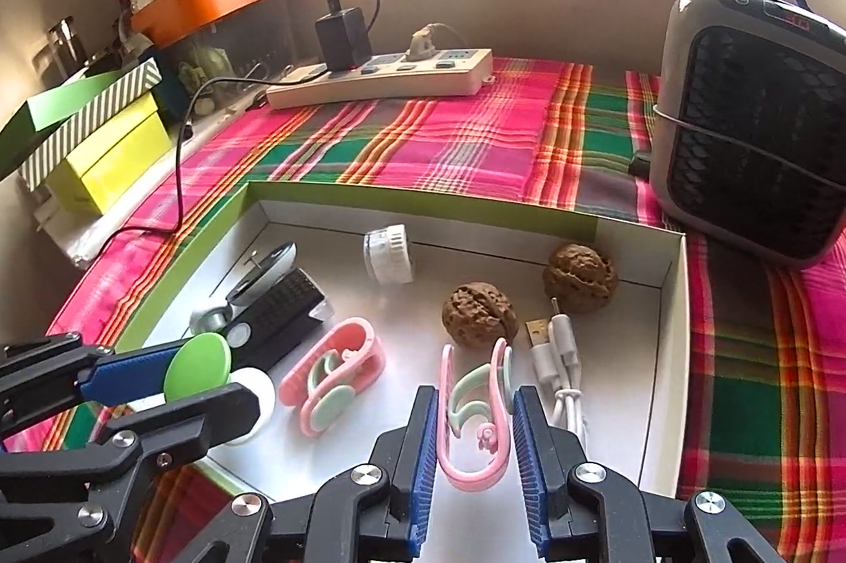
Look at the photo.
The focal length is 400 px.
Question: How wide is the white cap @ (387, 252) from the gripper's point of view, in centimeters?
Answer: around 2.0 cm

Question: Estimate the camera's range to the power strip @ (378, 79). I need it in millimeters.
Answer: around 328 mm

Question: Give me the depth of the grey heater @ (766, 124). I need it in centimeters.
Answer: around 12.4 cm

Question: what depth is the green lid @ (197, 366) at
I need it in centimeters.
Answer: around 10.9 cm

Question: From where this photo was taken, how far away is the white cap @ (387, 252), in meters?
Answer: around 0.167 m

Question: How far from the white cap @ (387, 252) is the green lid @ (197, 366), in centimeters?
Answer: around 9.1 cm

